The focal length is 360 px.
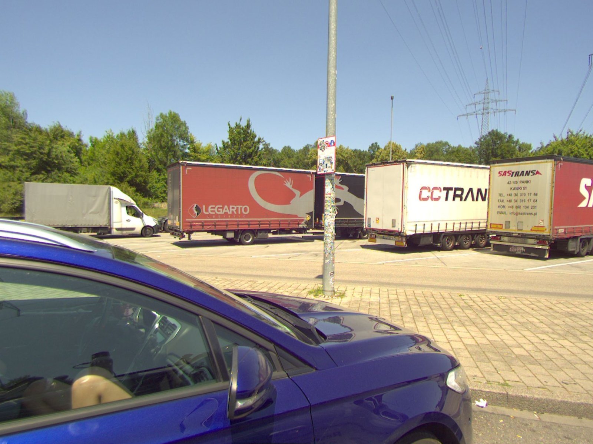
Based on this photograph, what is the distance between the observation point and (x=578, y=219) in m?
16.2

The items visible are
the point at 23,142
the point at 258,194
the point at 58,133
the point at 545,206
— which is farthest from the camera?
the point at 58,133

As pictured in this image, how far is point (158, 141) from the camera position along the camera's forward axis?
4120 centimetres

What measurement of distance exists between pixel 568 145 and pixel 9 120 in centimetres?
6007

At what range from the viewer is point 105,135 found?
4288 cm

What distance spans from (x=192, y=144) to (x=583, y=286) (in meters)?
38.8

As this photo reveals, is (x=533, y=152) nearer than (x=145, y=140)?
Yes

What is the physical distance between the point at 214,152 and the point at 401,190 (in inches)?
1306

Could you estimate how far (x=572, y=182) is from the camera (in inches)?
615

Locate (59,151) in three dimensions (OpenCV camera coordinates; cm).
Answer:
(-2424, -686, 3627)

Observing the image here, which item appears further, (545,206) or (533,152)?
(533,152)

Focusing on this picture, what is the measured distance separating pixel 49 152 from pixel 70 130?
1213 centimetres

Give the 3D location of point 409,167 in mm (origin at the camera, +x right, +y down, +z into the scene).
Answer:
(4912, -2270, 16133)

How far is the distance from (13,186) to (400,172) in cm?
2955

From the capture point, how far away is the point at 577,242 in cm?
1658

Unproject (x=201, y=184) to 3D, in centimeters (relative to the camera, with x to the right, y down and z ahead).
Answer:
(-465, -175, 1760)

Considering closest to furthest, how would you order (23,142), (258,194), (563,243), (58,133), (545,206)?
1. (545,206)
2. (563,243)
3. (258,194)
4. (23,142)
5. (58,133)

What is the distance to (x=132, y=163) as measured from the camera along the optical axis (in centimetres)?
3596

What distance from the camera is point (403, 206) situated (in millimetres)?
16120

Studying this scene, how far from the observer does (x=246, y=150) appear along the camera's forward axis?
43540 mm

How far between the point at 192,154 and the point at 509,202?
33.9m

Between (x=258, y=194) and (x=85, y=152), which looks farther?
(x=85, y=152)

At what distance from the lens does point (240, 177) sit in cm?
1870
